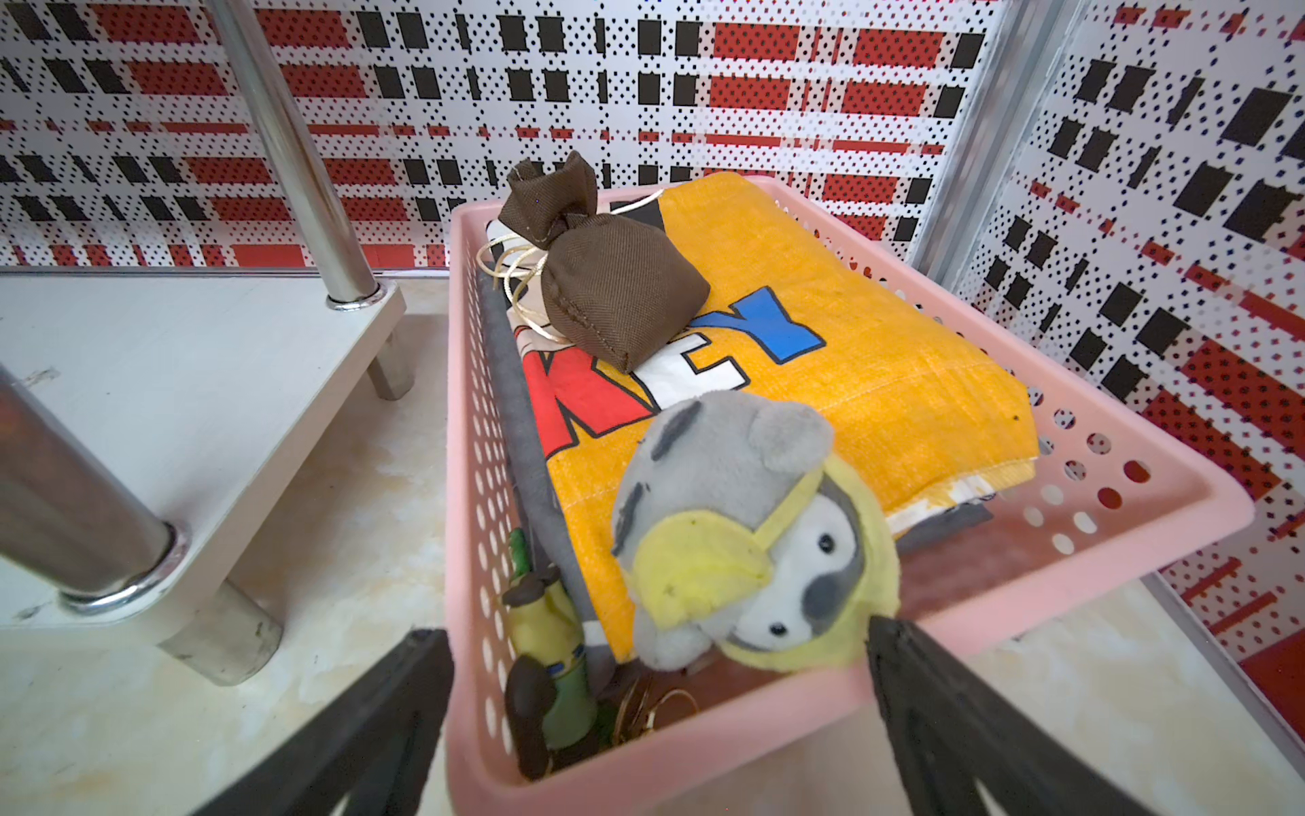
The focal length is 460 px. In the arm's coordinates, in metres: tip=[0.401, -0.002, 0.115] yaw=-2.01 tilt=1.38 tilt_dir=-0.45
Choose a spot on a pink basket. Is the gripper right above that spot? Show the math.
Pink basket: at (1125, 500)
Spot straight below the gripper: (658, 662)
Offset right in the image ≈ 0.192 m
Offset up in the image ≈ 0.080 m
Image right, in the arm's axes = (cos(yaw), sin(yaw)) = (cos(-2.01), sin(-2.01)) = (-0.425, -0.905)
Image up, in the arm's axes = (-sin(yaw), cos(yaw)) = (0.905, -0.425)
Move = offset right · image right + offset up · image up = 0.192 · (-0.425, -0.905) + 0.080 · (0.905, -0.425) = (-0.009, -0.208) m
New position = tip + move = (0.401, -0.002) + (-0.009, -0.208) = (0.392, -0.210) m
Length of the move = √((-0.009)² + (-0.208)²) = 0.208 m
Lined up (within 0.02 m)? 0.208 ≥ 0.02, so no
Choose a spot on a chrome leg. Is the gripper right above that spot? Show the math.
Chrome leg: at (228, 641)
Spot straight below the gripper: (658, 662)
Offset right in the image ≈ -0.160 m
Offset up in the image ≈ 0.039 m
Image right, in the arm's axes = (cos(yaw), sin(yaw)) = (cos(-2.01), sin(-2.01)) = (-0.425, -0.905)
Image up, in the arm's axes = (-sin(yaw), cos(yaw)) = (0.905, -0.425)
Move = offset right · image right + offset up · image up = -0.160 · (-0.425, -0.905) + 0.039 · (0.905, -0.425) = (0.103, 0.128) m
New position = tip + move = (0.401, -0.002) + (0.103, 0.128) = (0.504, 0.126) m
Length of the move = √(0.103² + 0.128²) = 0.164 m
Lined up (within 0.02 m)? 0.164 ≥ 0.02, so no
